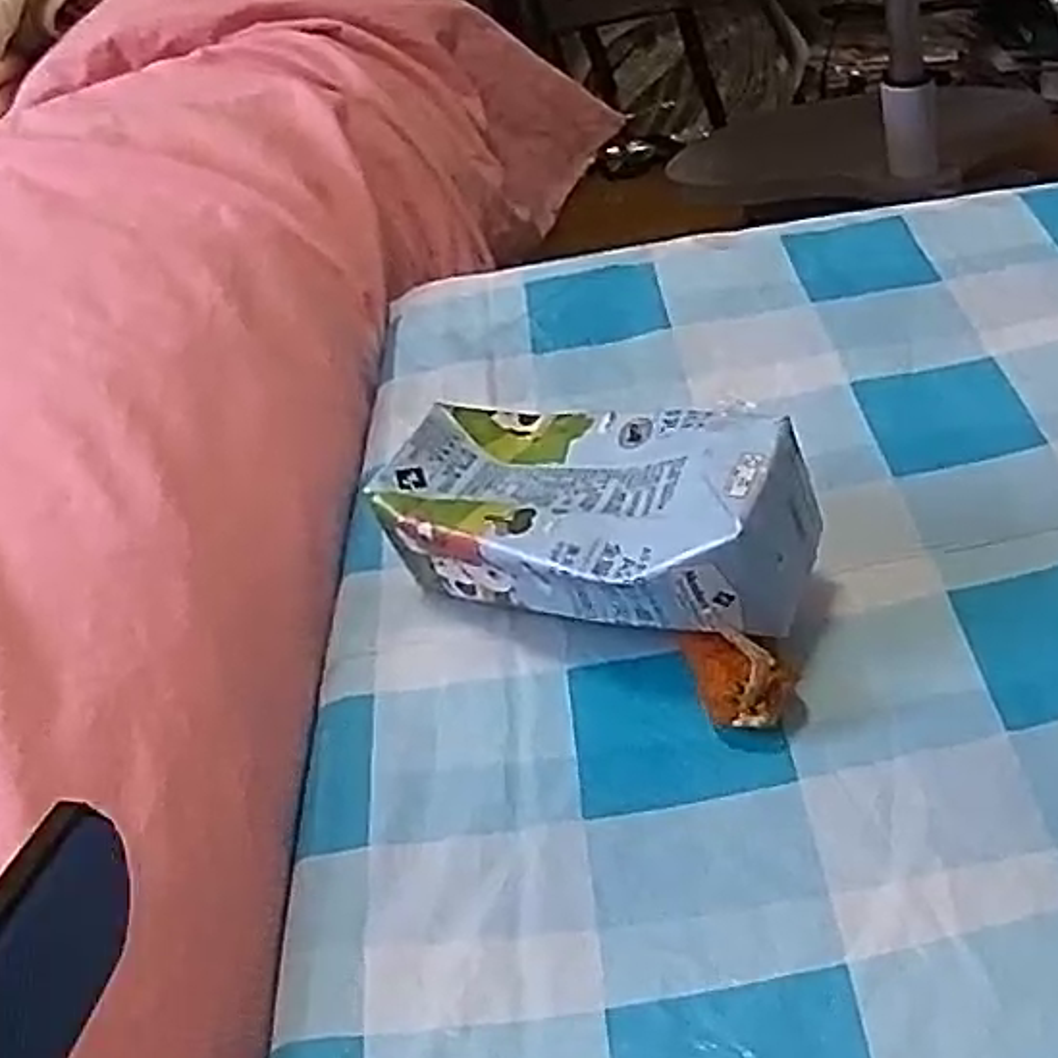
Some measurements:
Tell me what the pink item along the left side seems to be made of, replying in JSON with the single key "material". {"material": "fabric"}
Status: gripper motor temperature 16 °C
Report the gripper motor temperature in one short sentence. The gripper motor temperature is 16 °C.
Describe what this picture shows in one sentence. A drink-style carton lies on its side on a blue and white checked surface with a small crumpled orange item beside it, next to a large stretch of pink fabric.
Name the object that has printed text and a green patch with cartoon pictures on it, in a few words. A drink-style carton
